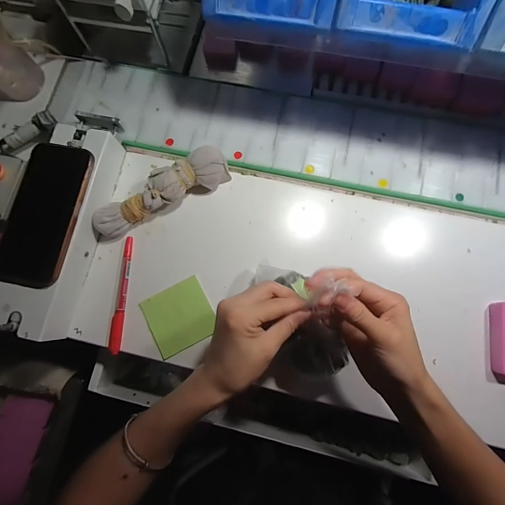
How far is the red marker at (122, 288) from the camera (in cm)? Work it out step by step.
Edges: (130, 235), (112, 354)
Real size across the view ≈ 14.8 cm
Size in pixels = √((130 − 112)² + (354 − 235)²) = 120 px
Focal length ≈ 290 px
Distance = focal length × real size ÷ size in pixels = 290 × 14.8 ÷ 120 = 35.8 cm
